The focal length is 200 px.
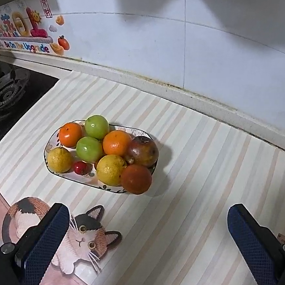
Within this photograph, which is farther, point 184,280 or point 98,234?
point 98,234

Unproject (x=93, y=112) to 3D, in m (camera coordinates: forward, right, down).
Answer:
(0.545, -0.136, -0.083)

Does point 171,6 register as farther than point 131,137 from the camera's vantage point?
No

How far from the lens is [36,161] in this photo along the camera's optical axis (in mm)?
473

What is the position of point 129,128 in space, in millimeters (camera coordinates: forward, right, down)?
(464, -30, -33)

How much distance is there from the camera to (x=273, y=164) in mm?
398

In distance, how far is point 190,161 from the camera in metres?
0.430

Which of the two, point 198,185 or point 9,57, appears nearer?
point 198,185

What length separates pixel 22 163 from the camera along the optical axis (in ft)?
1.559

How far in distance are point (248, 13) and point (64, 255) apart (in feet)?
1.846

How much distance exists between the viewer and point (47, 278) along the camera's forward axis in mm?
309

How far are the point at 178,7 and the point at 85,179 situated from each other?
396mm

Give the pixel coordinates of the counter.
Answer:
(181, 236)

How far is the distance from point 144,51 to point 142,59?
30 mm

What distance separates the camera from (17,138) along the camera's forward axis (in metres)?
0.529

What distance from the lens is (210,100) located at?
0.467m

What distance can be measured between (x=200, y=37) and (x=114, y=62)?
11.18 inches

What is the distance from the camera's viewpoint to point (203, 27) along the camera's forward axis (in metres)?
0.330
